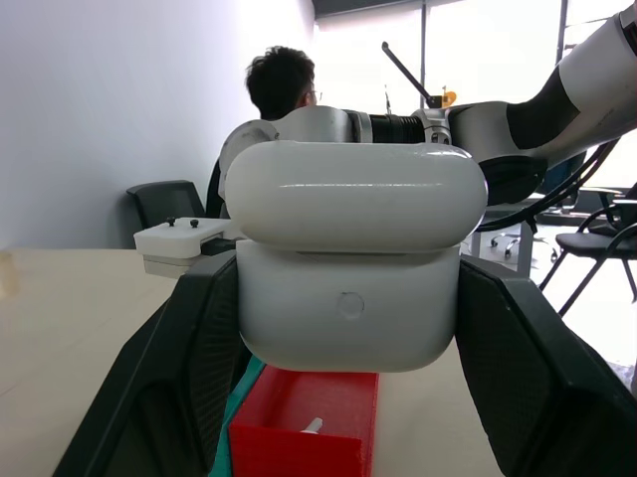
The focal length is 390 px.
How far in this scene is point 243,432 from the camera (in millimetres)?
234

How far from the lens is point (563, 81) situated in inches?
10.18

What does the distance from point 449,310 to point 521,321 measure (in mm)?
22

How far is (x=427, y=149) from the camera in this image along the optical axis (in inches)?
3.26

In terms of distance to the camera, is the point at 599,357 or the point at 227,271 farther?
the point at 227,271

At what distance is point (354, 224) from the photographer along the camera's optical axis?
0.253 feet

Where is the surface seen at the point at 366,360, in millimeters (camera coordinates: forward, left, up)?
(87, -11, -27)

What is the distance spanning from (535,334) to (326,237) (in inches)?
1.59

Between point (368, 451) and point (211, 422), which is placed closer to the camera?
point (211, 422)

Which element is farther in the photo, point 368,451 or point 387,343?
point 368,451

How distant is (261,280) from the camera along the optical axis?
0.283 ft

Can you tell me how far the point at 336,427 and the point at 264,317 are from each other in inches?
9.63

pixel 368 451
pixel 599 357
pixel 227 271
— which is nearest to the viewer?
pixel 599 357

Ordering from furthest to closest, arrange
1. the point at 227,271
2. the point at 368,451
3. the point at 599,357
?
the point at 368,451
the point at 227,271
the point at 599,357

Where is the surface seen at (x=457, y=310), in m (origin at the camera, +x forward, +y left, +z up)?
(0.091, -0.033, -0.016)

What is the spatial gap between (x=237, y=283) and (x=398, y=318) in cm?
3.7

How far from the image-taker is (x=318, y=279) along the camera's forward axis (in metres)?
0.084

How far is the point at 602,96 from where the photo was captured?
0.797 ft

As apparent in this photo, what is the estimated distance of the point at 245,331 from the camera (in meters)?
0.089

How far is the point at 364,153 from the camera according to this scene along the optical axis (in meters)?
0.082

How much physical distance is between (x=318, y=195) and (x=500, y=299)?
4.0 cm

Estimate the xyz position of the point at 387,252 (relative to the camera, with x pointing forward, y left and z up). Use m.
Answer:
(0.083, -0.015, -0.003)
